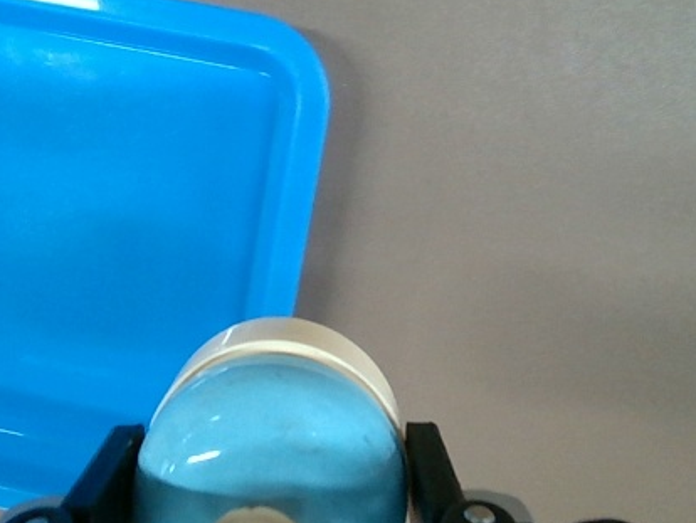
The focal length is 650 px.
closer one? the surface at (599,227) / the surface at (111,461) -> the surface at (111,461)
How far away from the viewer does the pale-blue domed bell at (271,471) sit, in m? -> about 0.124 m
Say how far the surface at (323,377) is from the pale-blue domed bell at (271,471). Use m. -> about 0.022 m
